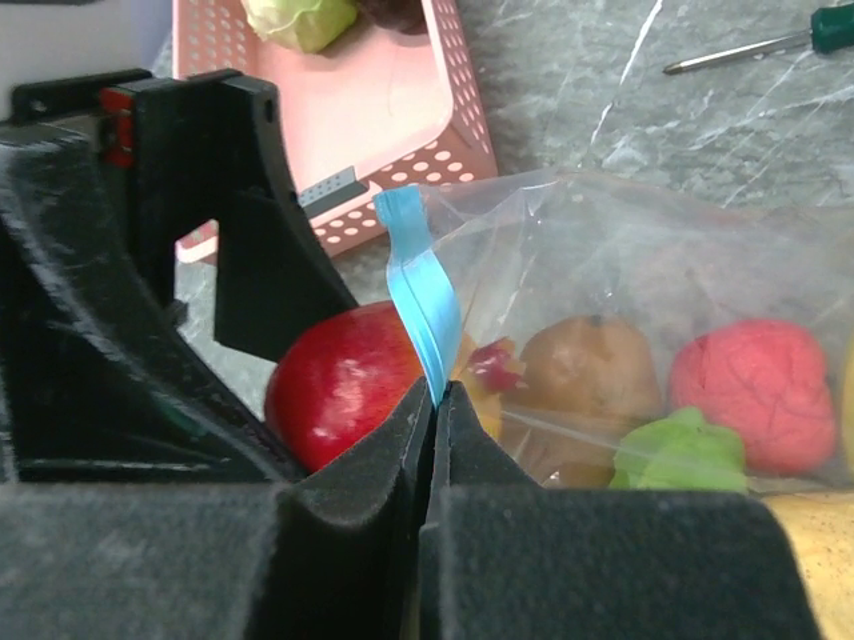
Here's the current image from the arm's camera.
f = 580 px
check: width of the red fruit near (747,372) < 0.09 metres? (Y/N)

Y

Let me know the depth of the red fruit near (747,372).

0.224 metres

